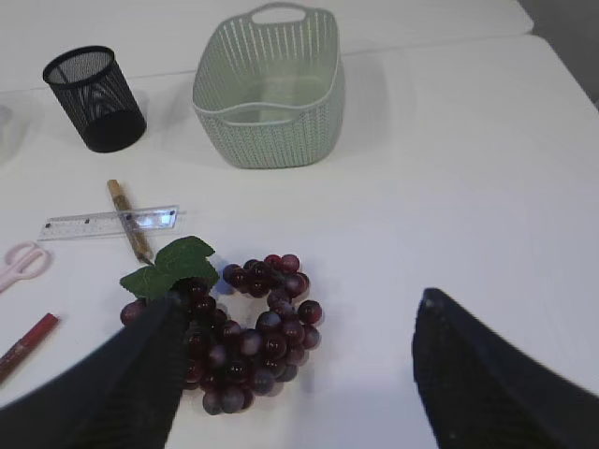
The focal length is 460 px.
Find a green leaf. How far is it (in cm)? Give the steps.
Position in the image: (182, 259)
Endpoints: (121, 280), (206, 260)
Span in the image = sqrt((206 - 121)**2 + (280 - 260)**2) = 87 px
True span ~ 6.9 cm
Distance from the camera = focal length * true span / span in the image = 460 * 6.9 / 87 = 36.5 cm
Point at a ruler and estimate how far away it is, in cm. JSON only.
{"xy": [92, 224], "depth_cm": 48.6}
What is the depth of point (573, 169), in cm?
46.0
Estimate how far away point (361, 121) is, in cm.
55.1
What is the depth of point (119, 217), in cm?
48.5
